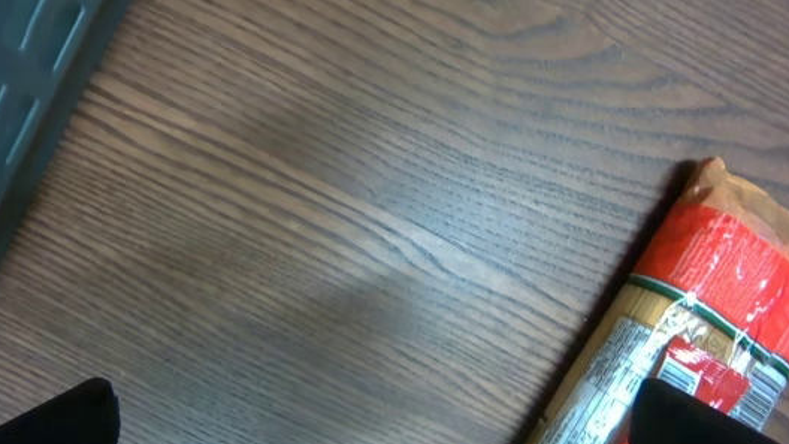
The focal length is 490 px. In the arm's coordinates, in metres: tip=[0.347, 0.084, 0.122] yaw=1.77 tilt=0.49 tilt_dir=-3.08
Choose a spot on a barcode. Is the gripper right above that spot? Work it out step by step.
Barcode: pixel (758, 402)
Going straight down, the gripper lands at: (343, 314)
Error right in the picture ≈ 0.179 m
Error up in the picture ≈ -0.034 m
Picture right, in the arm's axes = (cos(yaw), sin(yaw)) = (cos(1.77), sin(1.77)) = (-0.198, 0.980)
Picture up, in the arm's axes = (-sin(yaw), cos(yaw)) = (-0.980, -0.198)
Move = error right × picture right + error up × picture up = 0.179 × (-0.198, 0.980) + (-0.034) × (-0.980, -0.198) = (-0.002, 0.182) m
Goal = tip + move = (0.347, 0.084) + (-0.002, 0.182) = (0.345, 0.266) m
Length of the move = √((-0.002)² + 0.182²) = 0.182 m
Lined up (within 0.02 m)? 0.182 ≥ 0.02, so no
